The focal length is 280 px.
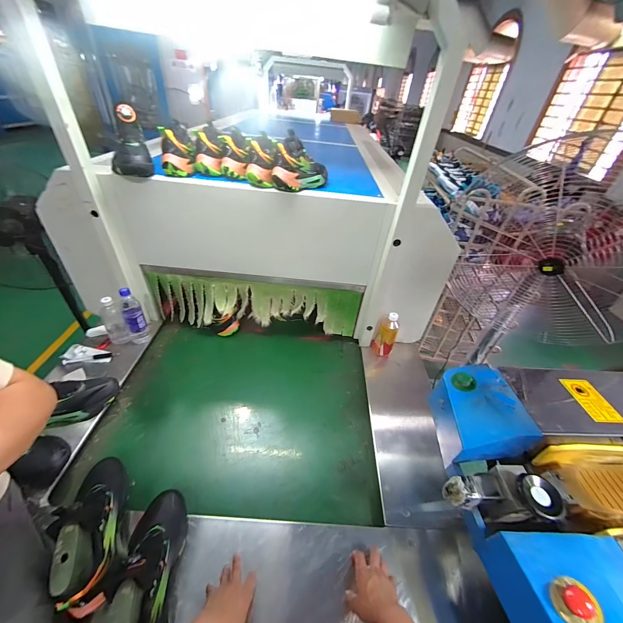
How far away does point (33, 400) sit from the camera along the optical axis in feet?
1.566

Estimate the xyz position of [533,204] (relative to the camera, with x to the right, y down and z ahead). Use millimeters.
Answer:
(960, -461, 1217)

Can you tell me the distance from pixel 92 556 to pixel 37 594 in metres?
0.075

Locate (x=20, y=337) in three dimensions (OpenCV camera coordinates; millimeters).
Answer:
(-1506, 135, 1458)

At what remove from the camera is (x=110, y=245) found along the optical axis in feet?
2.781

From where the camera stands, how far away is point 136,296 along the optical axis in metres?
0.984

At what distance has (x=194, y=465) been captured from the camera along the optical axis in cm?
74.8

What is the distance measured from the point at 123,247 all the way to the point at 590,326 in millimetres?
1619

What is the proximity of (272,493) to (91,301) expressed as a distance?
2.857 feet

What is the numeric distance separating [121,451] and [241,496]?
1.118 feet

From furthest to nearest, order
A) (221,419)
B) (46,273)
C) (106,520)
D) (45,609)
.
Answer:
(46,273), (221,419), (106,520), (45,609)

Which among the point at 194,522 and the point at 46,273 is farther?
the point at 46,273

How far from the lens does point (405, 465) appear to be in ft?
2.618

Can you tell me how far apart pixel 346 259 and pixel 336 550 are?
76.3cm

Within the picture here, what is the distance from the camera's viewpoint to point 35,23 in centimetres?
57.4

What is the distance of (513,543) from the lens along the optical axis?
0.481 m

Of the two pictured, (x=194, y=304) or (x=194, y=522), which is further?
(x=194, y=304)

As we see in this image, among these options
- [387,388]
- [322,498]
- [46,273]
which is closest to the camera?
[322,498]

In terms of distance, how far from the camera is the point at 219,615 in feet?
1.415

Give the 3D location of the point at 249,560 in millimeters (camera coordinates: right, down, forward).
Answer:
(-134, 535, 604)

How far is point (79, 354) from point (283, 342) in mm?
672

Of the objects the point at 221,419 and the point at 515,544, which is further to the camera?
the point at 221,419

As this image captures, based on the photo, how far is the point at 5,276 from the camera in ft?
3.559
